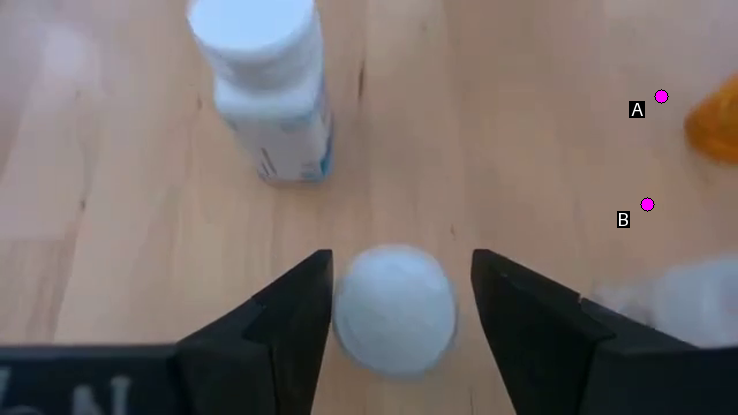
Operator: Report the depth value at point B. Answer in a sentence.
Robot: The distance between the camera and point B comes out to 17.6 cm.
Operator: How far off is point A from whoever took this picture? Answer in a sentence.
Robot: From the lens, point A is about 19.8 cm away.
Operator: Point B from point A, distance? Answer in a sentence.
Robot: In the real scene, point B and point A are separated by 6.6 cm, point to point.
